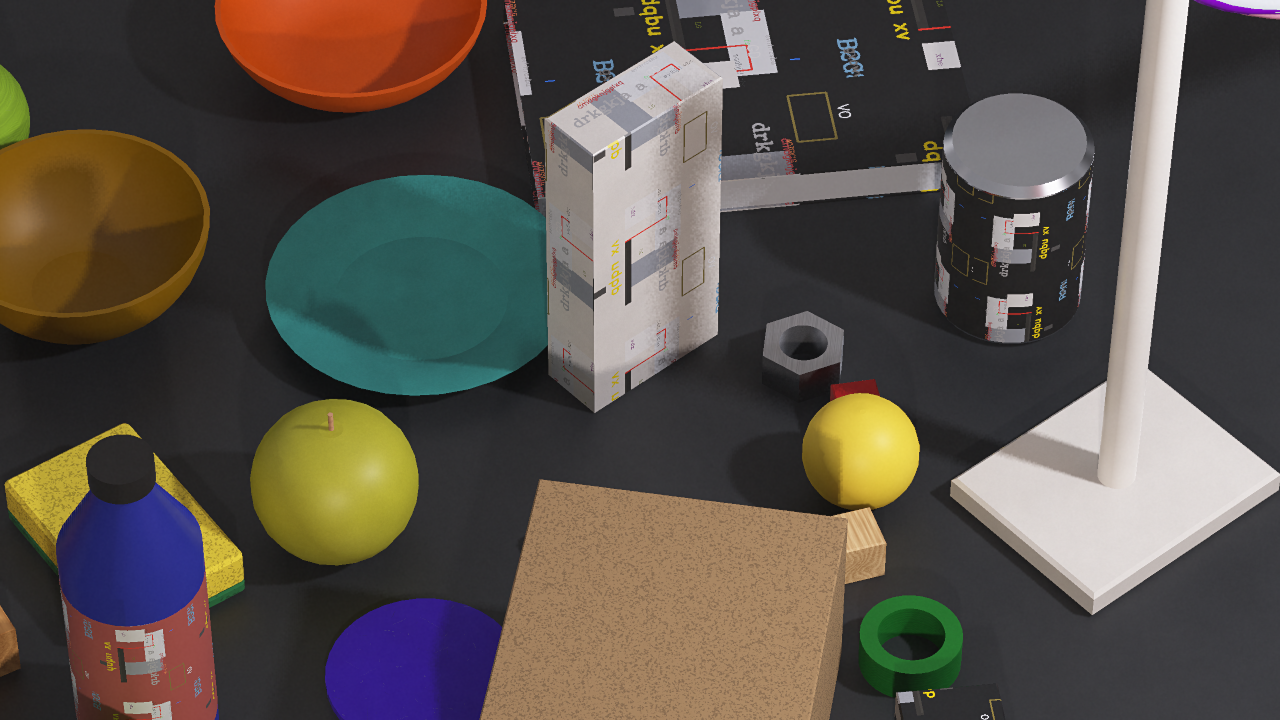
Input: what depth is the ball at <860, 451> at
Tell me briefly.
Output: Maybe 8ft.
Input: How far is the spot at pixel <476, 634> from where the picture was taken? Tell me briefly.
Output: 8ft or so.
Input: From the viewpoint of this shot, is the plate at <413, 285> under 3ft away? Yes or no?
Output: No
